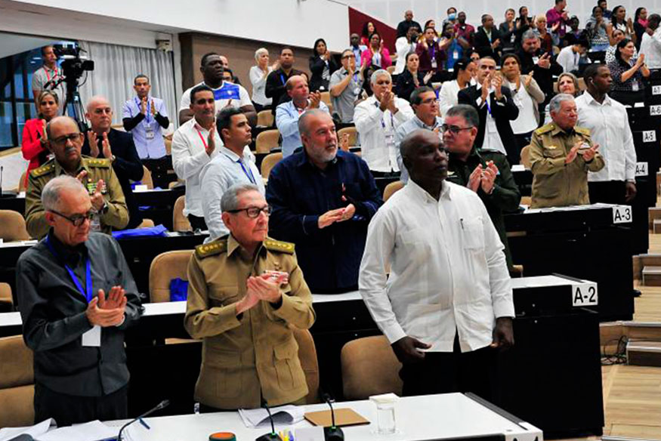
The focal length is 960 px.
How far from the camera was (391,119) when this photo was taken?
8.50 meters

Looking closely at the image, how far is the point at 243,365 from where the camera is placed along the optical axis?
369cm

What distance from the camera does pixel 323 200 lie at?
4726 mm

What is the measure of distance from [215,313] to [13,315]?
142 centimetres

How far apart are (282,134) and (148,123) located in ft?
9.91

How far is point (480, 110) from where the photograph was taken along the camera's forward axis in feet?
27.0

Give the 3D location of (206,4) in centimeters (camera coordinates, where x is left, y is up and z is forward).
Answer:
(207, 361, 1600)

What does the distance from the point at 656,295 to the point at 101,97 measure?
14.9 ft

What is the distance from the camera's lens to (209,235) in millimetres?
5596

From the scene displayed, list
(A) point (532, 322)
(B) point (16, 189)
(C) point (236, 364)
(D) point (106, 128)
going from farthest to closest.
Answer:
(B) point (16, 189), (D) point (106, 128), (A) point (532, 322), (C) point (236, 364)

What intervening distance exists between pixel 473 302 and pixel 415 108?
10.5ft

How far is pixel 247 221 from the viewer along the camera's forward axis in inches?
147

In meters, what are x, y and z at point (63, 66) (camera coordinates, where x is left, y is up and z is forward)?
(2.38, 1.37, 8.51)

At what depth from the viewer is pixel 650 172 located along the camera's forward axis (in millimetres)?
9422

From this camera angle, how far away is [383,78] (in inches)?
322

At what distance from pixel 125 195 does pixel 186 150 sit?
64cm

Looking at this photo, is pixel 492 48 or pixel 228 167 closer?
pixel 228 167

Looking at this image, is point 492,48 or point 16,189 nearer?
point 16,189

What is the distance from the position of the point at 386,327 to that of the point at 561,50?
45.0 ft

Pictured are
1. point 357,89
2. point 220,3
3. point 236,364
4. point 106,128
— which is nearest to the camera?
point 236,364

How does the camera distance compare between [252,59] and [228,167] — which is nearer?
[228,167]

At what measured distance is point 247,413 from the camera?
11.5 ft

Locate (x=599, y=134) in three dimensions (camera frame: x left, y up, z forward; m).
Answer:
(-2.14, 0.69, 7.64)
